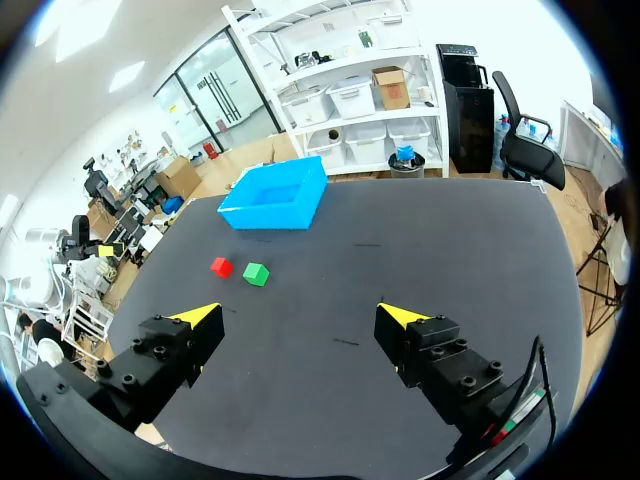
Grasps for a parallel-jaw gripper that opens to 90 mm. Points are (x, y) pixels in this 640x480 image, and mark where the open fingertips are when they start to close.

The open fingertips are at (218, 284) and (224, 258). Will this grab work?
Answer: Yes

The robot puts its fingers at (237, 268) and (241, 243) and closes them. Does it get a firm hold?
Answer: No

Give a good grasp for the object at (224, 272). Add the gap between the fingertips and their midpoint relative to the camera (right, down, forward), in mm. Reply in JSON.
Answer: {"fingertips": [[215, 280], [229, 258]], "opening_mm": 58, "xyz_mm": [-183, 76, 422]}

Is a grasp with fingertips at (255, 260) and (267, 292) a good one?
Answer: Yes

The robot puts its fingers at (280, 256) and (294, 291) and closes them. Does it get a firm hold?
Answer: No

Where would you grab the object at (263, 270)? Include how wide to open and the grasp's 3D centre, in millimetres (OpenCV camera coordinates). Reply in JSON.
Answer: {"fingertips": [[242, 287], [277, 267]], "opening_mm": 76, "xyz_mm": [-88, 79, 368]}

